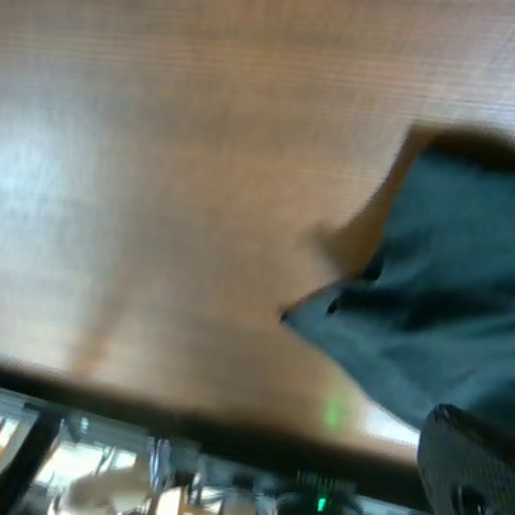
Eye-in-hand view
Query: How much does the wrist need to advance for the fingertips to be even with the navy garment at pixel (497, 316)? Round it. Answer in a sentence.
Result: The axial distance from the jaws to the navy garment at pixel (497, 316) is 11 centimetres.
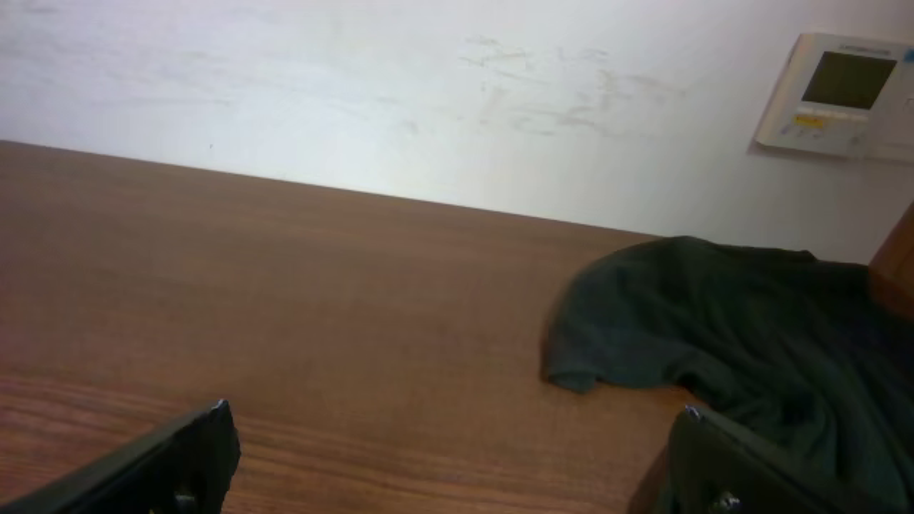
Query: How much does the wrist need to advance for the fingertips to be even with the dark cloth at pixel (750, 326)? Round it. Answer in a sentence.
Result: The axial distance from the jaws to the dark cloth at pixel (750, 326) is 28 centimetres.
